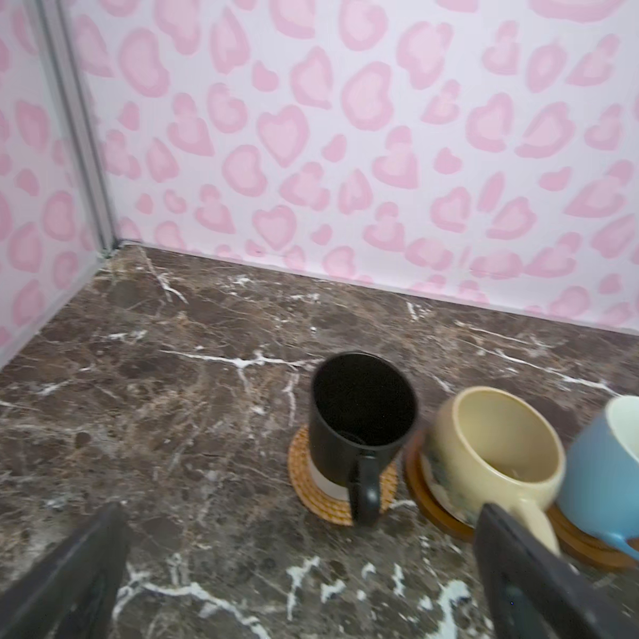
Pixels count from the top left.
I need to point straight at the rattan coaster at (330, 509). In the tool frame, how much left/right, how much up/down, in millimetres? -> right: 32 mm / down: 199 mm
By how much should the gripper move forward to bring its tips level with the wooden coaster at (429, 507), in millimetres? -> 157 mm
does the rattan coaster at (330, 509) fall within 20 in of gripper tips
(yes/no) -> yes
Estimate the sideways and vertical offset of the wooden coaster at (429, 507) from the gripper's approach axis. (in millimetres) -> right: 123 mm / down: 203 mm
